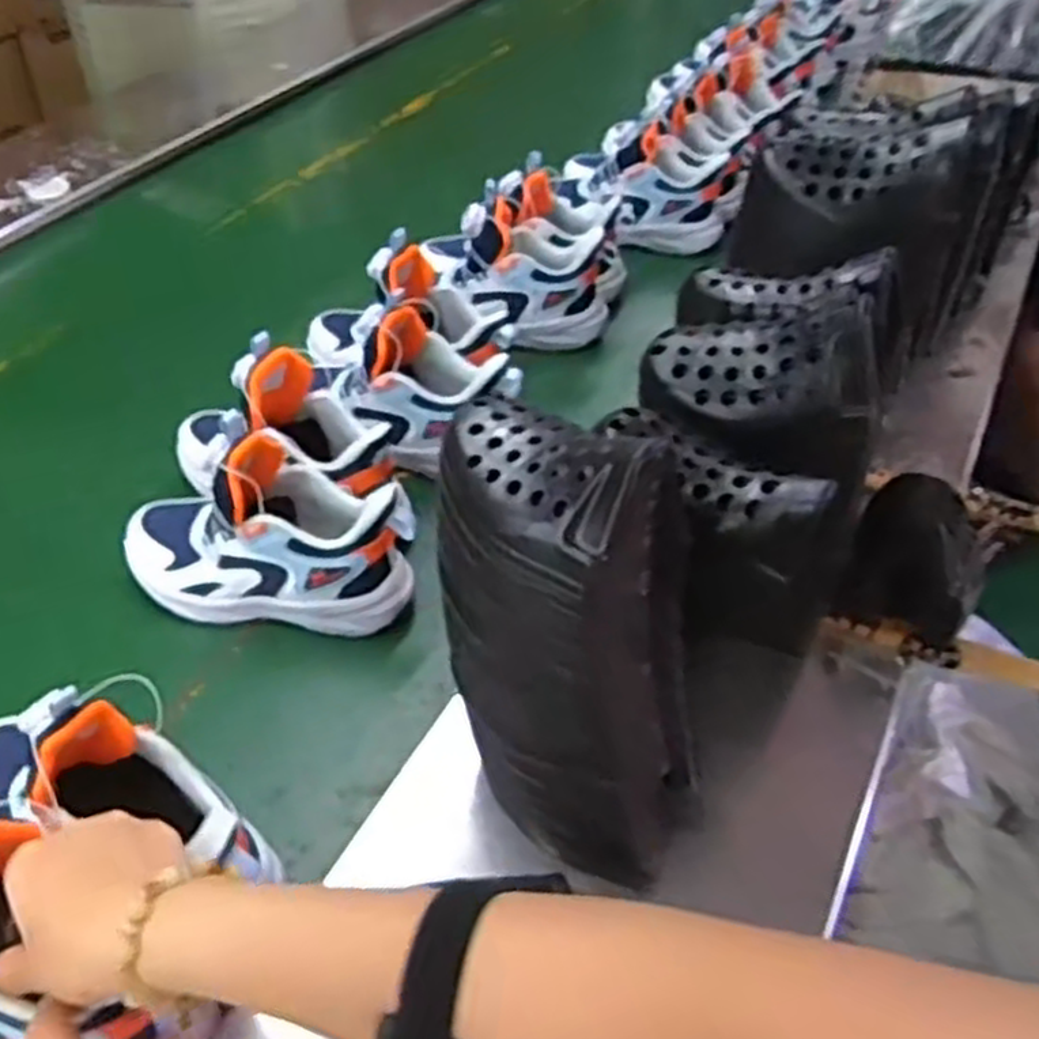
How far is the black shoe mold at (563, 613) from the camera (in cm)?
46.3
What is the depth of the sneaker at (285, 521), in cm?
65.8
